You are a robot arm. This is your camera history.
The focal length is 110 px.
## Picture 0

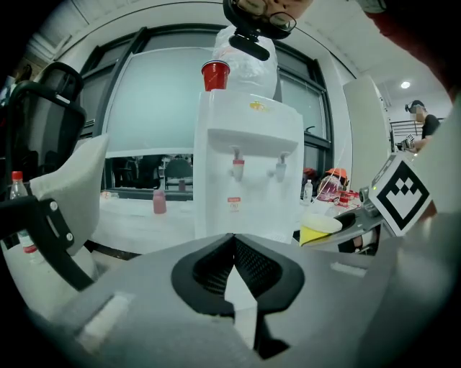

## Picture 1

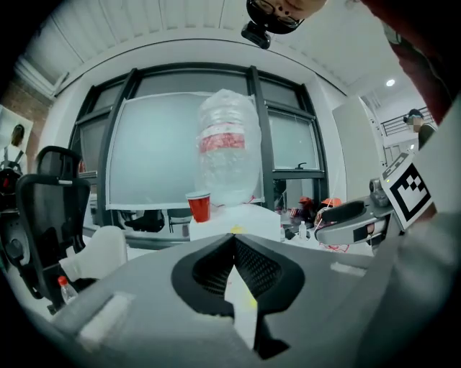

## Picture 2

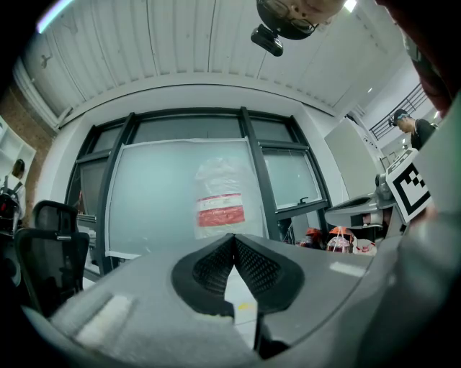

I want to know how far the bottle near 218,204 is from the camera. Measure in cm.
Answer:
34.6
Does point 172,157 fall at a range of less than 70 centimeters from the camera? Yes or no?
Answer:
No.
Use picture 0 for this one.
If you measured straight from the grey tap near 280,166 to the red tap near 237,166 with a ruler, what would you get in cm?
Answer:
10.9
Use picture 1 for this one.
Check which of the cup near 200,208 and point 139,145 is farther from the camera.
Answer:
point 139,145
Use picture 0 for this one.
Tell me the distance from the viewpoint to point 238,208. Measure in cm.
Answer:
28.4
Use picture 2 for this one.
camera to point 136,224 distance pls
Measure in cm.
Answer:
78.7
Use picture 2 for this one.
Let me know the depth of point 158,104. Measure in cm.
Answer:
114.4
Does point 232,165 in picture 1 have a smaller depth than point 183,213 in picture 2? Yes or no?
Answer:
Yes.
